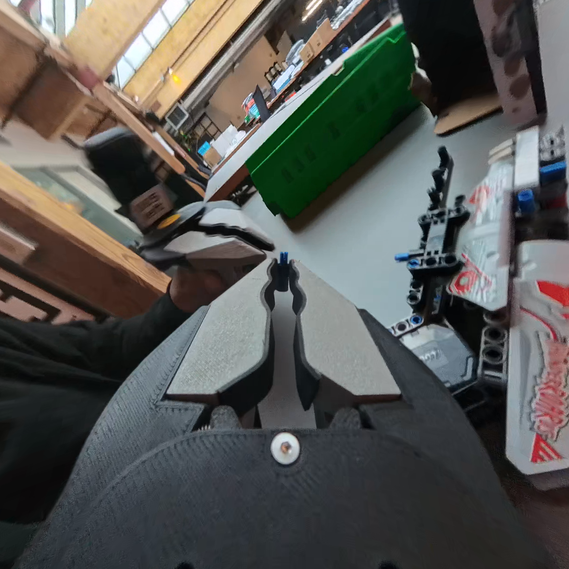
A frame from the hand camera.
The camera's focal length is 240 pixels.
Measured from the camera, the spot at (442, 171) is 157 mm away.
Of the two, the green bin at pixel (332, 144) and the spot at (463, 376), the farther is the green bin at pixel (332, 144).
Of the spot at (53, 7) and the spot at (66, 391), the more remote from the camera is the spot at (53, 7).
